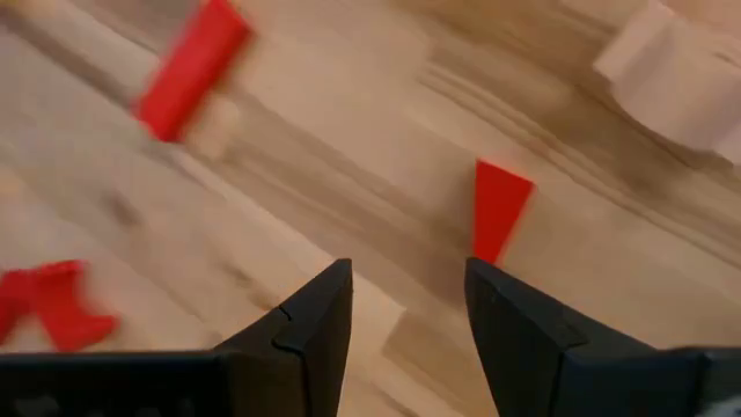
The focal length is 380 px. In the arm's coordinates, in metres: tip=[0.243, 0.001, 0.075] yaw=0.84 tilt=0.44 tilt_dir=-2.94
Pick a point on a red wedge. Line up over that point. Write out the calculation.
Red wedge: pixel (498, 209)
Going straight down, the gripper lands at: (461, 229)
Error right in the picture ≈ 0.018 m
Error up in the picture ≈ 0.012 m
Picture right, in the arm's axes = (cos(yaw), sin(yaw)) = (cos(0.84), sin(0.84)) = (0.667, 0.745)
Picture up, in the arm's axes = (-sin(yaw), cos(yaw)) = (-0.745, 0.667)
Move = error right · picture right + error up · picture up = 0.018 · (0.667, 0.745) + 0.012 · (-0.745, 0.667) = (0.003, 0.021) m
New position = tip + move = (0.243, 0.001) + (0.003, 0.021) = (0.246, 0.022) m
Length of the move = √(0.003² + 0.021²) = 0.021 m
Lined up before the move (within 0.02 m)? 0.021 ≥ 0.02, so no
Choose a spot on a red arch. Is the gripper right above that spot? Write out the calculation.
Red arch: pixel (52, 307)
Going straight down, the gripper lands at: (461, 229)
Error right in the picture ≈ -0.283 m
Error up in the picture ≈ -0.068 m
Picture right, in the arm's axes = (cos(yaw), sin(yaw)) = (cos(0.84), sin(0.84)) = (0.667, 0.745)
Picture up, in the arm's axes = (-sin(yaw), cos(yaw)) = (-0.745, 0.667)
Move = error right · picture right + error up · picture up = -0.283 · (0.667, 0.745) + (-0.068) · (-0.745, 0.667) = (-0.138, -0.256) m
New position = tip + move = (0.243, 0.001) + (-0.138, -0.256) = (0.105, -0.255) m
Length of the move = √((-0.138)² + (-0.256)²) = 0.291 m
Lined up (within 0.02 m)? 0.291 ≥ 0.02, so no
